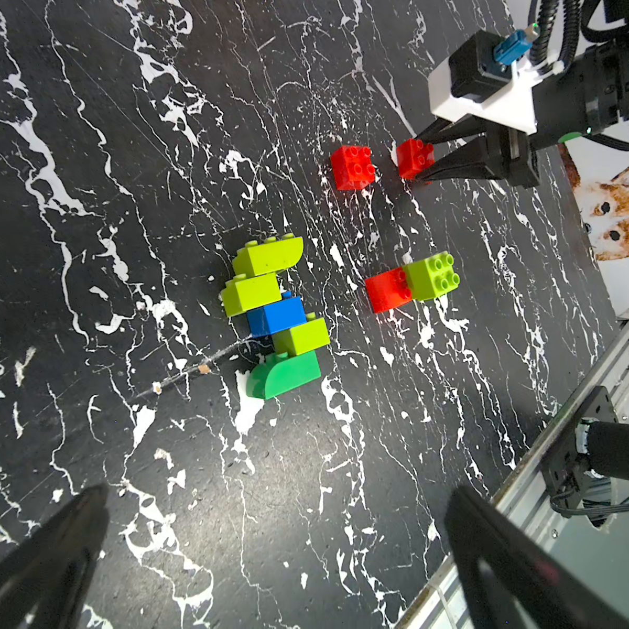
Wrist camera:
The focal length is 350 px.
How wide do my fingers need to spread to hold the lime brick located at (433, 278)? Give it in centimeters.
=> 3.8
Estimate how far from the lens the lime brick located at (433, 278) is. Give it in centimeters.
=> 28.6
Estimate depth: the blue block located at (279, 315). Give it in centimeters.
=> 24.2
